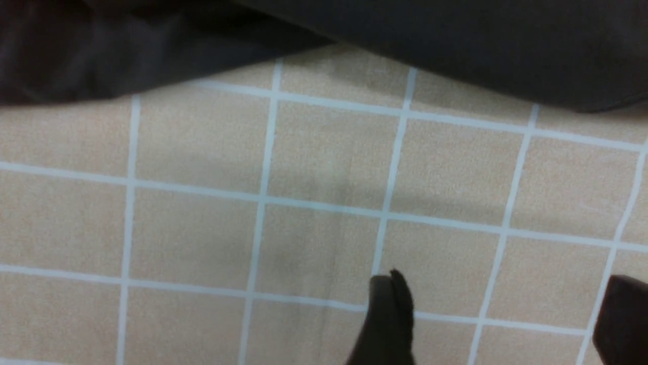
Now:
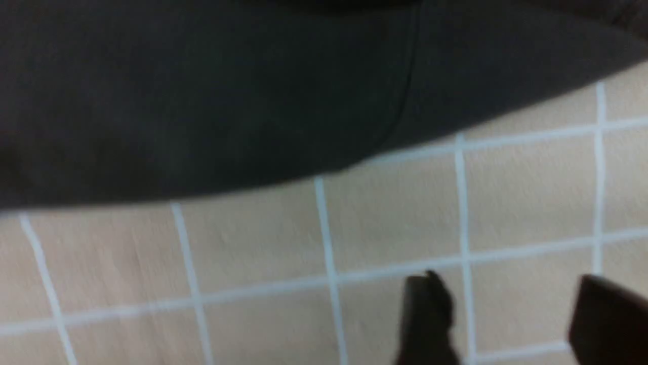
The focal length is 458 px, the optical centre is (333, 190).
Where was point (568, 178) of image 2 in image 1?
out of view
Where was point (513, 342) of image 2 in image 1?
hidden
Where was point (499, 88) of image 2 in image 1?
out of view
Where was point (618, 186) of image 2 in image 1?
out of view
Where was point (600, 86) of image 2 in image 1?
out of view
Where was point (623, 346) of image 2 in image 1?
on the gripper
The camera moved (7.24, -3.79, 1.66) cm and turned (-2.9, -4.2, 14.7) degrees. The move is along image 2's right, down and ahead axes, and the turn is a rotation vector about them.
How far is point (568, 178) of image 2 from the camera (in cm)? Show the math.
Same point in image 1: out of view, so can't triangulate
Estimated depth ~ 14.5 cm
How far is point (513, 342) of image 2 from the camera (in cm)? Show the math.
Same point in image 1: hidden, so can't triangulate
Estimated depth ~ 16.0 cm
